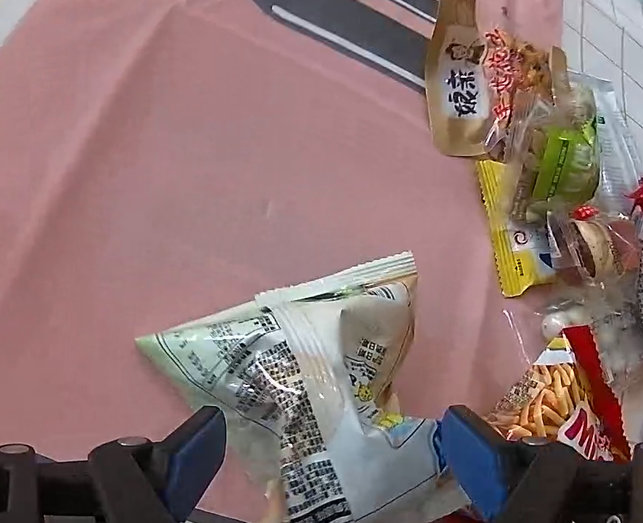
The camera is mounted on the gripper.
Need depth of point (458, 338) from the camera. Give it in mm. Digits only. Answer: 229
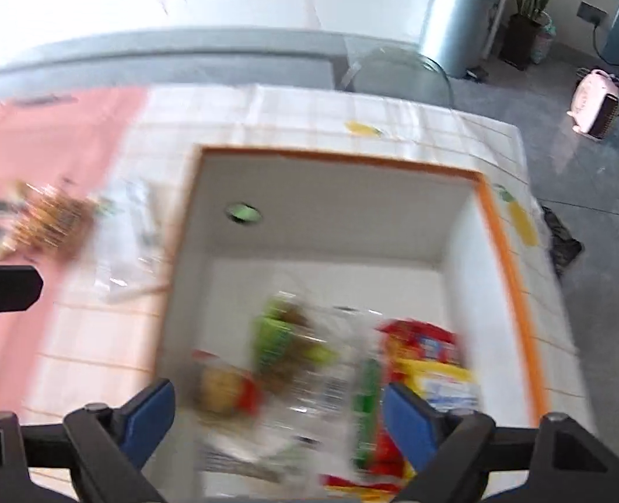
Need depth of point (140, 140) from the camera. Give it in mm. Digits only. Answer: 472
